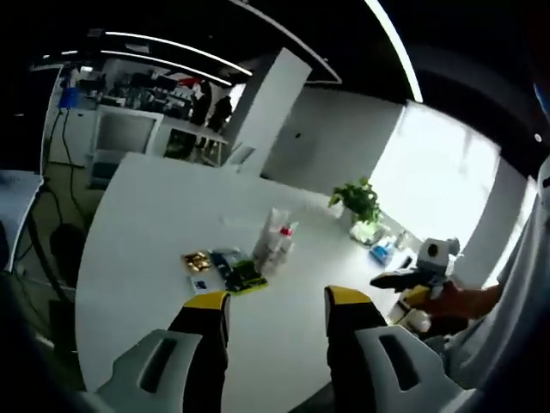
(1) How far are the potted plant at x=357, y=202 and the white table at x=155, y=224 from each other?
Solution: 114.5 centimeters
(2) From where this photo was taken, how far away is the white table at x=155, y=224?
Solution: 43.8 centimeters
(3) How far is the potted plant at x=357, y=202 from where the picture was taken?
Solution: 115.7 centimeters
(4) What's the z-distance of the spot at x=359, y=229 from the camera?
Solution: 117.7 centimeters
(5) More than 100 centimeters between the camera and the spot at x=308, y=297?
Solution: no
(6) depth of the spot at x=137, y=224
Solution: 39.6 centimeters
